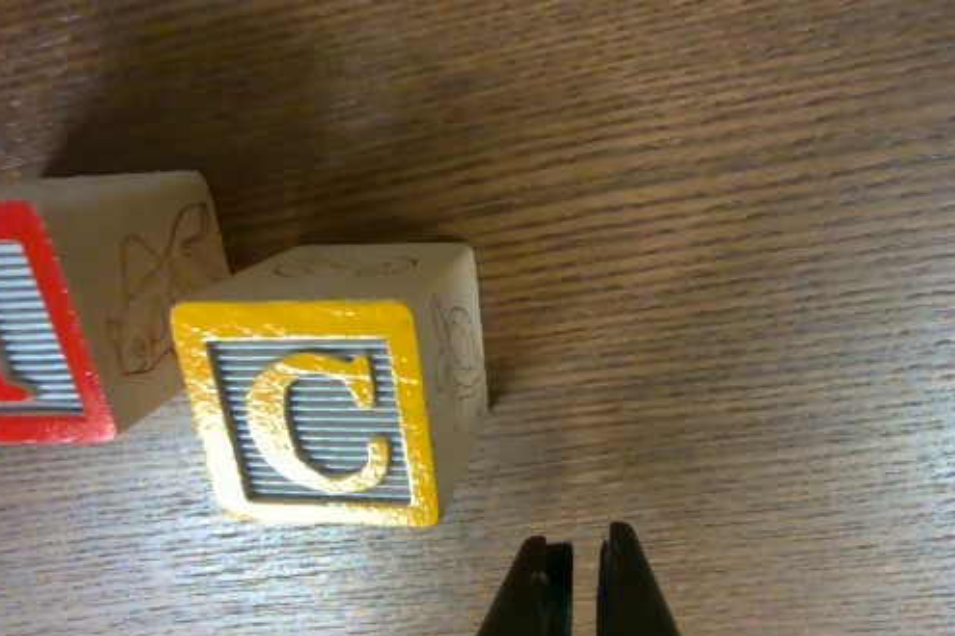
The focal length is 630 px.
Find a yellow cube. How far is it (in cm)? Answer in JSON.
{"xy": [332, 344], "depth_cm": 7.1}
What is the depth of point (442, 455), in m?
0.079
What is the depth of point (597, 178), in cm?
9.0
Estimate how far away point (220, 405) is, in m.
0.075
